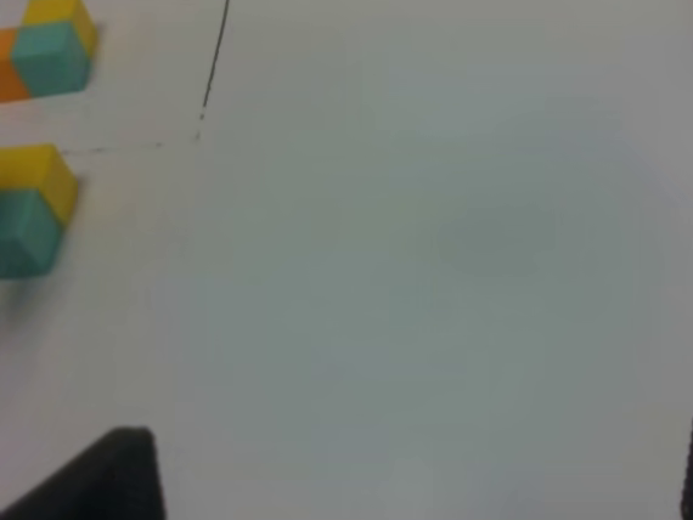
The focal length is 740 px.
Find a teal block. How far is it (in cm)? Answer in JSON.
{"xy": [50, 58], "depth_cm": 51.9}
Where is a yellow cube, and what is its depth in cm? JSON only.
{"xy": [63, 5], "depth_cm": 55.1}
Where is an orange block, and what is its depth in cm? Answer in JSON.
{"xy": [12, 86], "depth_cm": 53.1}
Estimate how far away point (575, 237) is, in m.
0.434
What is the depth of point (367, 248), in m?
0.437
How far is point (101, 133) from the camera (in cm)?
51.1
